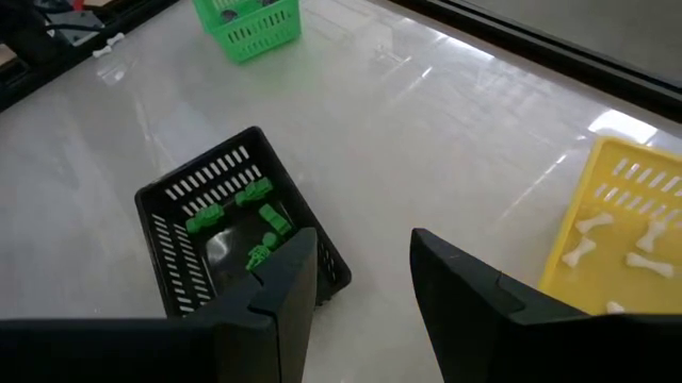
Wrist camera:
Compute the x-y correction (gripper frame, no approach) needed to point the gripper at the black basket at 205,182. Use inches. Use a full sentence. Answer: The in-plane displacement from the gripper axis to the black basket at 205,182 amounts to 4.8 in to the left and 1.6 in down.
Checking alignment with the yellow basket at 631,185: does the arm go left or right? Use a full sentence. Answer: Relative to my fingers, the yellow basket at 631,185 is on my right.
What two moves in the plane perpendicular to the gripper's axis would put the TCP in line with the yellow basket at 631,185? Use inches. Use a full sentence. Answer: To center the yellow basket at 631,185 on the tool axis, the gripper moves 7.3 in to the right and 0.9 in down.
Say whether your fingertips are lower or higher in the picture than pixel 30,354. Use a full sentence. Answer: The fingertips are higher in the picture.
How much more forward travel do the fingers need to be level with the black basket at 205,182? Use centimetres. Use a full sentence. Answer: The forward distance from the fingertips along the approach axis to the black basket at 205,182 is 17.7 cm.
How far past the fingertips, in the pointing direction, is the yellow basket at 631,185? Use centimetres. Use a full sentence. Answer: Moving straight along its axis, the tool tip reaches the level of the yellow basket at 631,185 after 12.0 cm.
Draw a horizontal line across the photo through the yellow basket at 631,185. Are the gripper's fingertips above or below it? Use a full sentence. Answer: In the photo, the gripper's fingertips are below the yellow basket at 631,185.
